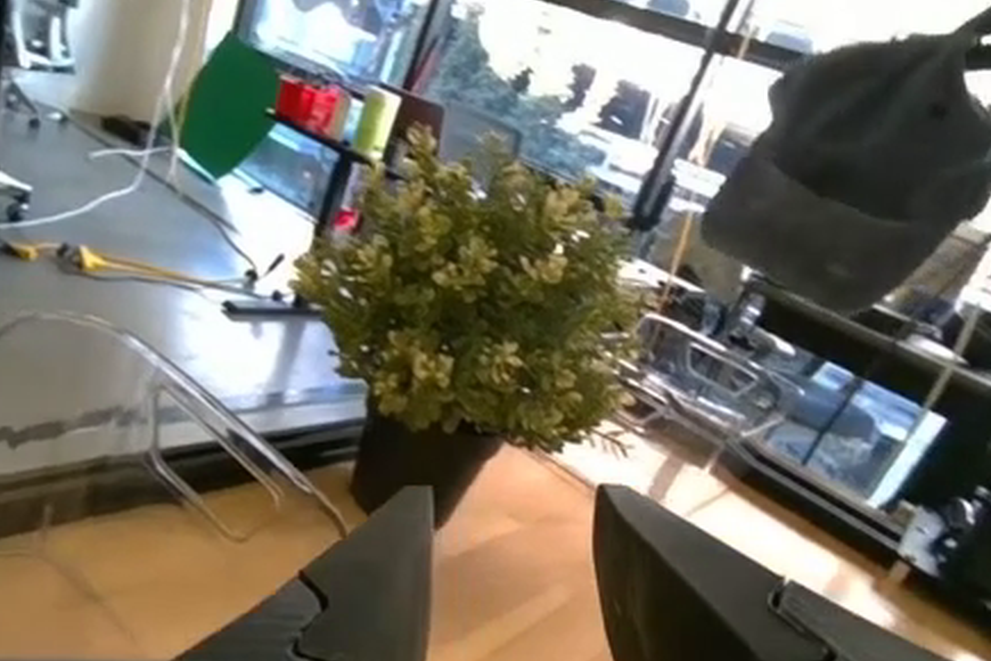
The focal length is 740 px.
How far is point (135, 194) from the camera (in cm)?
368.0
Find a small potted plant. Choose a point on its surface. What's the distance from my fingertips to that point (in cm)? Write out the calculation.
Where the fingertips would meet: pixel (496, 521), depth ≈ 11.0 cm
Small potted plant: pixel (479, 308), depth ≈ 35.0 cm
Forward = object depth − fingertip depth = 35.0 − 11.0 = 24.0 cm
Right of the fingertips ≈ 1.4 cm
Down from the fingertips ≈ -5.9 cm
Total distance = √(forward² + right² + down²) = √(24.0² + 1.4² + (-5.9)²) = 24.8 cm
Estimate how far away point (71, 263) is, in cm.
268.7
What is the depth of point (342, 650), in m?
0.062
